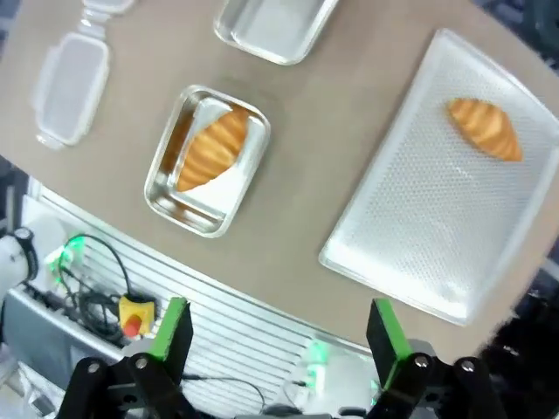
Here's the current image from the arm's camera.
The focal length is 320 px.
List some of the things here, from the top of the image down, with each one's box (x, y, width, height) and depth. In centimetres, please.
silver metal tray: [214, 0, 124, 65], 39.4 cm
white perforated tray: [320, 30, 239, 295], 44.9 cm
clear plastic lid: [34, 32, 75, 116], 43.0 cm
silver metal tray: [144, 86, 127, 152], 46.8 cm
croissant: [447, 99, 75, 62], 36.1 cm
croissant: [177, 107, 72, 85], 40.7 cm

